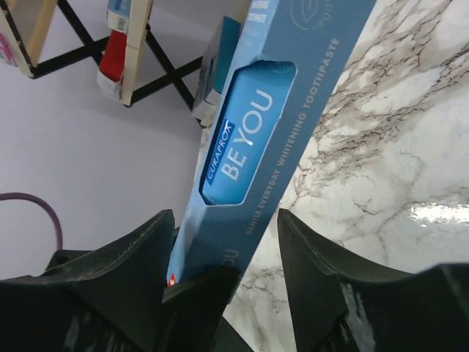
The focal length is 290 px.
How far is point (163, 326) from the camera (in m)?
0.14
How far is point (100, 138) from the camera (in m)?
0.78
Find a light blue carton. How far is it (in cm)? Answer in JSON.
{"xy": [311, 34], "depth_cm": 9.6}
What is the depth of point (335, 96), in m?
0.32
